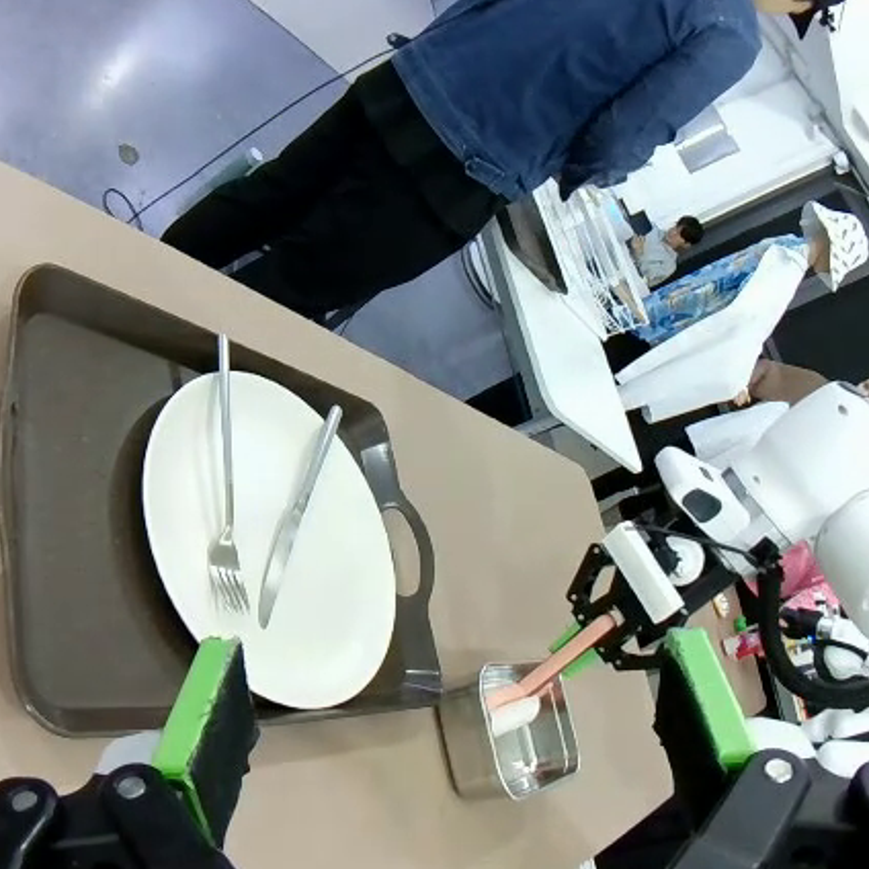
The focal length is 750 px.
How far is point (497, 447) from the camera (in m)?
1.001
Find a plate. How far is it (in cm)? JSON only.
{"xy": [314, 560], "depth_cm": 56.3}
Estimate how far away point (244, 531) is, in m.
0.510
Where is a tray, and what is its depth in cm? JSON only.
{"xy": [68, 499], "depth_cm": 40.1}
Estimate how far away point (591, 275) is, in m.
2.068
